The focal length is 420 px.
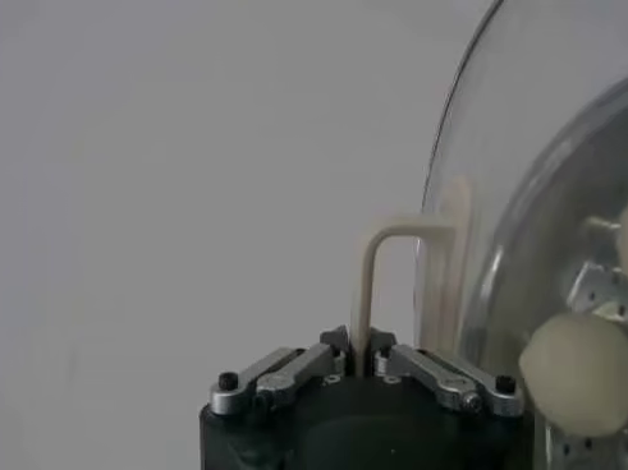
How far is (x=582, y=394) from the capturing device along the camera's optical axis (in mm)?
238

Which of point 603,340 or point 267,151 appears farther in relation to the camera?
point 267,151

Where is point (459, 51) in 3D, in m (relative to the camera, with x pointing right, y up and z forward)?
(0.163, 0.205, 0.462)

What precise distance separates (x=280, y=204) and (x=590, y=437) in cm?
36.8

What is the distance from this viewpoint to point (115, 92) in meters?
0.52

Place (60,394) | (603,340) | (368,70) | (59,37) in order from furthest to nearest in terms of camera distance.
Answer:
(60,394) → (59,37) → (368,70) → (603,340)

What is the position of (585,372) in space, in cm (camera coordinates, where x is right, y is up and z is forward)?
(16.0, -8.1, 23.9)

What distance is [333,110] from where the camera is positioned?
47.4 centimetres

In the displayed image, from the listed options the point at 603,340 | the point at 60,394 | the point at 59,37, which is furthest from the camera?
the point at 60,394

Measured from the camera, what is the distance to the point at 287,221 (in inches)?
20.02

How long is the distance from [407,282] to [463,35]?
29.2 centimetres

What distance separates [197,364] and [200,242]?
164 millimetres

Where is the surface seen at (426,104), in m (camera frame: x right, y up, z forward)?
(0.128, 0.148, 0.471)

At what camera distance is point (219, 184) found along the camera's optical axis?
51.7 centimetres

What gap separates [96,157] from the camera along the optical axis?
53.1 cm

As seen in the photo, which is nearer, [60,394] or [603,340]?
[603,340]

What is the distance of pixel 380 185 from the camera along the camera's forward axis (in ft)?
1.61

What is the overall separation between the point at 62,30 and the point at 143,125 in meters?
0.15

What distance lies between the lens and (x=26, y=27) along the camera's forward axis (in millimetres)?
518

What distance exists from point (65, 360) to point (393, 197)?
1.591ft

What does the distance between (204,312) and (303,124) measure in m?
0.27

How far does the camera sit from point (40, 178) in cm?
54.2
